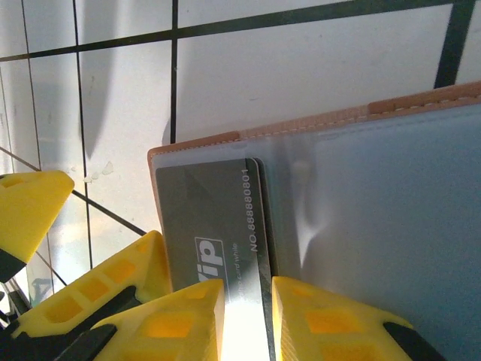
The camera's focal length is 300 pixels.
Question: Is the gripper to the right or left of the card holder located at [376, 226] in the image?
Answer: Left

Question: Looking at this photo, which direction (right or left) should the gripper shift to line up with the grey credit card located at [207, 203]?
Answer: Left

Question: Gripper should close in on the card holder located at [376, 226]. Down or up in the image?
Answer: Up

